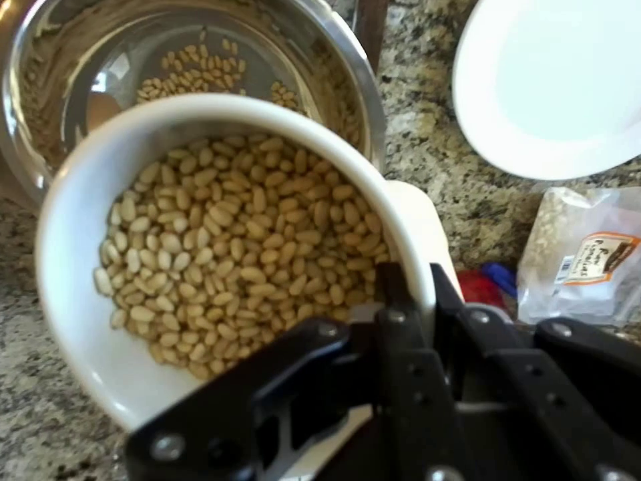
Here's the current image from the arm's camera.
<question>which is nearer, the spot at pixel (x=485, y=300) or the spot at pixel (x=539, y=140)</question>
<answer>Closer: the spot at pixel (x=539, y=140)</answer>
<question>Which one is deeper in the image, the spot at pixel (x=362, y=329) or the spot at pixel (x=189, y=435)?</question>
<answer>The spot at pixel (x=362, y=329) is the farther one.</answer>
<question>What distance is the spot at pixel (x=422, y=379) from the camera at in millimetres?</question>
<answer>Roughly 95 millimeters.</answer>
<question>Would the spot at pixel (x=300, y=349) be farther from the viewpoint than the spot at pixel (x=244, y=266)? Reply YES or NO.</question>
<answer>NO</answer>
